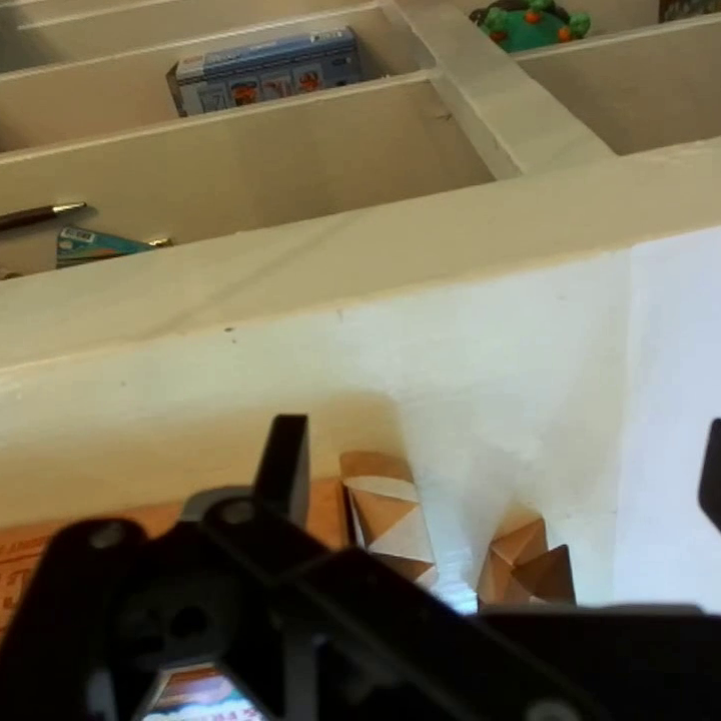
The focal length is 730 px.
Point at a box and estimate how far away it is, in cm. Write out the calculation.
Pixel: (290, 66)
Edge pixels: (171, 90), (356, 52)
Apparent span = sqrt((356 - 171)^2 + (90 - 52)^2) = 189 px
True span ≈ 19.5 cm
Depth = focal length * true span / apparent span = 730 * 19.5 / 189 = 75.3 cm
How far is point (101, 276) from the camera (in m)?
0.264
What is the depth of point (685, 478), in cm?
29.7
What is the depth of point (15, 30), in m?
0.997
